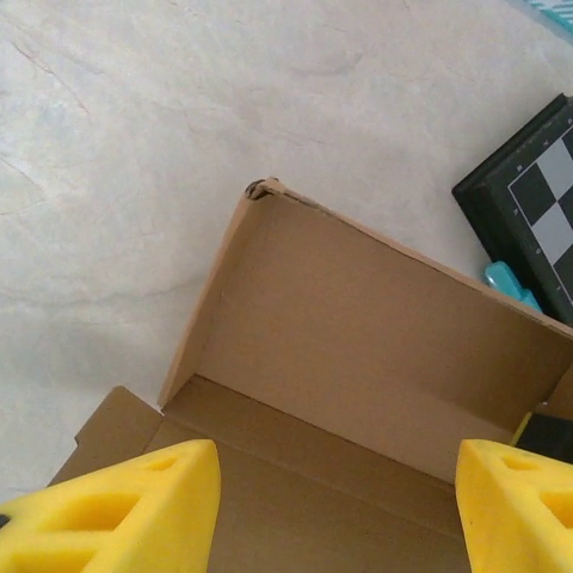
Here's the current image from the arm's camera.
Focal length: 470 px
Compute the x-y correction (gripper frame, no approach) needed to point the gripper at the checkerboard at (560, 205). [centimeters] 19.4cm right, 4.0cm down
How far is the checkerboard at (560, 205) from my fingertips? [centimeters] 37.8cm
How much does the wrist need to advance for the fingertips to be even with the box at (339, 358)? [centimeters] 18.0cm
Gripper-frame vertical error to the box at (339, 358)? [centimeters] 9.8cm down
